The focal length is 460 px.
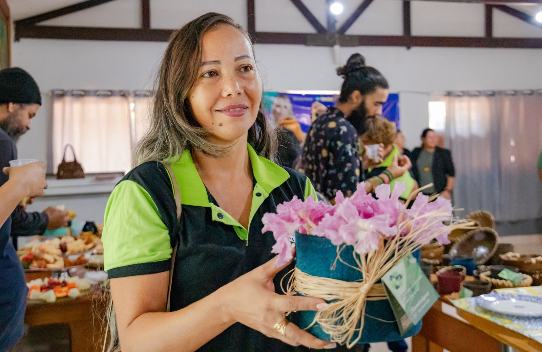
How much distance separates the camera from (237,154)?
123cm

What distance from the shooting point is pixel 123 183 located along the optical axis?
1.03 meters

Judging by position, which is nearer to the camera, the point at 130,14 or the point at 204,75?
the point at 204,75

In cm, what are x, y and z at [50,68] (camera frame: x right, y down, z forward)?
(-338, -165, 700)

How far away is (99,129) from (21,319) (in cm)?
544

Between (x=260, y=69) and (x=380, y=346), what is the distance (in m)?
2.49

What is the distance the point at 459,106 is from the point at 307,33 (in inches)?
124

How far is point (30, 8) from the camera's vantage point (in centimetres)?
664

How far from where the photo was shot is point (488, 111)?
855 centimetres

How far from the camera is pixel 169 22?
296 inches

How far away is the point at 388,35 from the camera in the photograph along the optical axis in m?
8.21

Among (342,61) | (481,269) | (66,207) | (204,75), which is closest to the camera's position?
(204,75)

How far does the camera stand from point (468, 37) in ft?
28.1

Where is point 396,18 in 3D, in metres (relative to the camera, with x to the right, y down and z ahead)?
(2.29, -2.87, 8.30)

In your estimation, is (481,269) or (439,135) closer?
(481,269)

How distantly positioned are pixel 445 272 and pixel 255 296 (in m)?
1.55

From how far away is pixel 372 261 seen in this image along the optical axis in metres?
0.73

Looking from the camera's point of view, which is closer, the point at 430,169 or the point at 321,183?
the point at 321,183

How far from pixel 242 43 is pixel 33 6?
6744mm

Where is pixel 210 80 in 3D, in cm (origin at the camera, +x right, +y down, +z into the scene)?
(-15, -23, 110)

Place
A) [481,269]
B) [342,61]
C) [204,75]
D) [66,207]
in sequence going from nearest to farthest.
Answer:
1. [204,75]
2. [481,269]
3. [66,207]
4. [342,61]

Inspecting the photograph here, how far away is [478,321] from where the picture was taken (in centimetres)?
160

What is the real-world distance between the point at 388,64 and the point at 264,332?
7.96 meters
